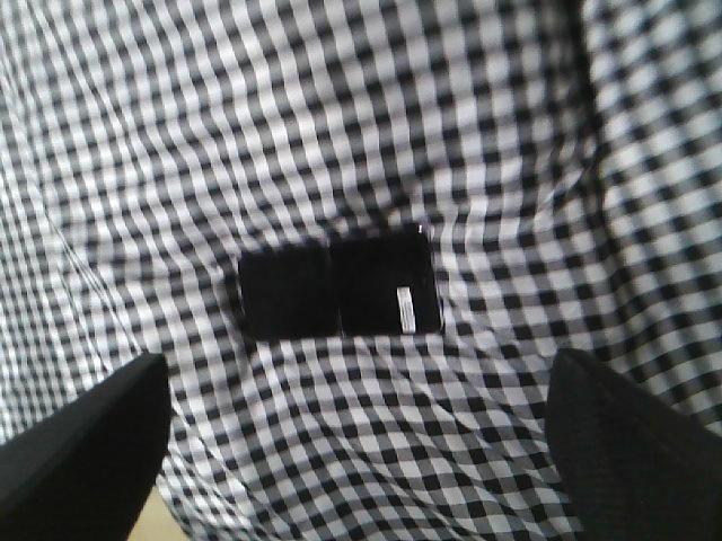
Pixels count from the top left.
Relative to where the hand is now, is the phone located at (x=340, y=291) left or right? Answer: Left, judging by the image.
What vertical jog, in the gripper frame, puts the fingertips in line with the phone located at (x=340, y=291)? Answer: It's 10.6 cm down in the gripper's frame.
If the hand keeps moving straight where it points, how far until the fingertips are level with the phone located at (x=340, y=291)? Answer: Something like 27.7 cm.
